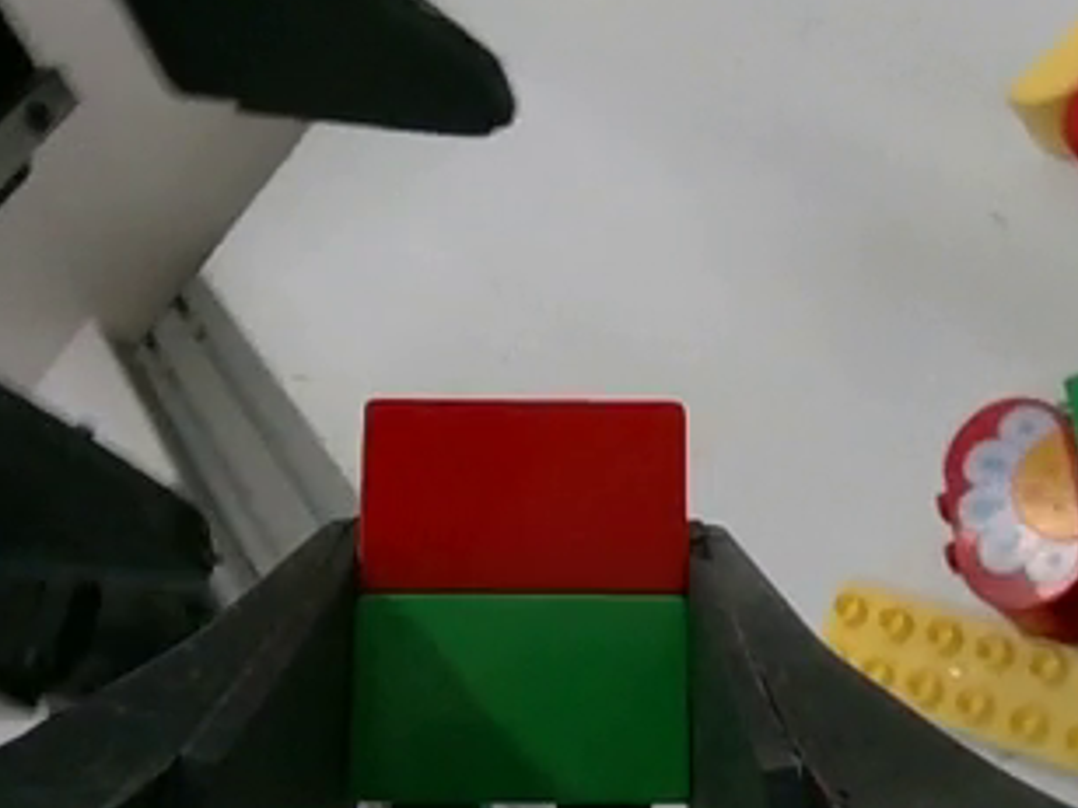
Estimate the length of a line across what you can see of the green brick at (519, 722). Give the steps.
Real span ≈ 1.9 cm
Opposite edges: (519, 596), (519, 802)
Span in the image = 802 - 596 = 206 px
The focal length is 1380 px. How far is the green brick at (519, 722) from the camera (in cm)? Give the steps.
Depth = focal length · real span / span in the image = 1380 · 1.9 / 206 = 12.7 cm
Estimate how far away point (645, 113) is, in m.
0.598
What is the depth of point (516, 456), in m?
0.132
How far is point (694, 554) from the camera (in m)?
0.131
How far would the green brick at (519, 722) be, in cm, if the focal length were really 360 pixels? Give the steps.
Depth = focal length · real span / span in the image = 360 · 1.9 / 206 = 3.3 cm
